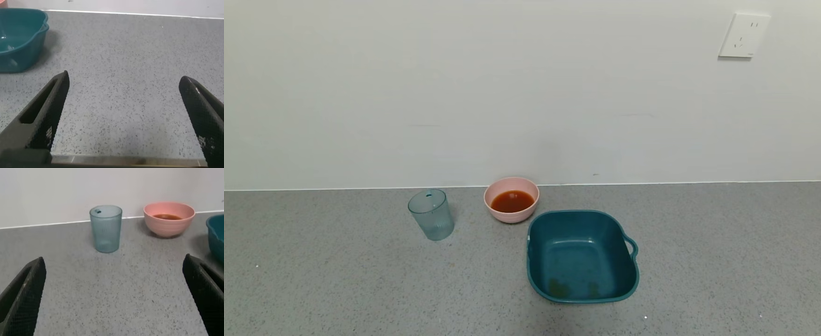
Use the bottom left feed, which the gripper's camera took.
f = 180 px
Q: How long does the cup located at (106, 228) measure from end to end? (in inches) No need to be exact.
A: 5 in
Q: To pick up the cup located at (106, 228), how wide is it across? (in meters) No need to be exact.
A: 0.07 m
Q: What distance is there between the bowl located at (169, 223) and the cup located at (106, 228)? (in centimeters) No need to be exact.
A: 18 cm
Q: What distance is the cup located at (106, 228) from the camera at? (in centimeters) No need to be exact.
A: 46 cm
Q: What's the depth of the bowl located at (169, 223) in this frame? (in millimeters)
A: 497 mm
